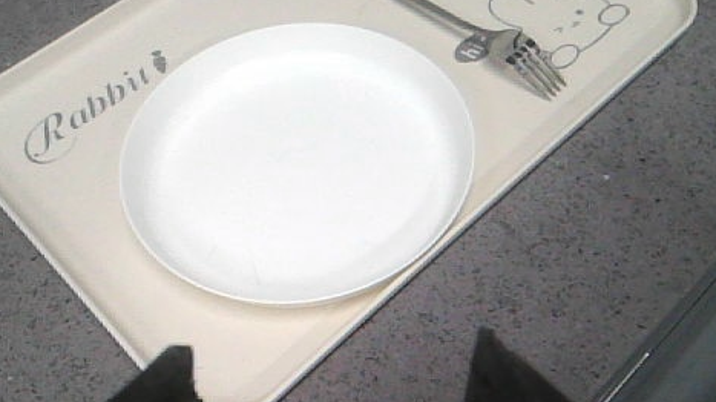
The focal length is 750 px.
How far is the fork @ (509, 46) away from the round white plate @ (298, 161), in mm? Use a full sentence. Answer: A straight line from the fork @ (509, 46) to the round white plate @ (298, 161) would be 146 millimetres long.
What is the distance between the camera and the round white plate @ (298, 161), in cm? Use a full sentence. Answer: Measured from the camera, the round white plate @ (298, 161) is 40.4 centimetres away.
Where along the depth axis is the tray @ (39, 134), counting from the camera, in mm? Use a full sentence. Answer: Along the camera's viewing axis, the tray @ (39, 134) is 432 millimetres out.
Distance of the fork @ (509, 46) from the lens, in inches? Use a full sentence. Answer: The distance between the lens and the fork @ (509, 46) is 17.4 inches.
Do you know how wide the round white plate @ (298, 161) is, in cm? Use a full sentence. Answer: The width across the round white plate @ (298, 161) works out to 18.1 centimetres.
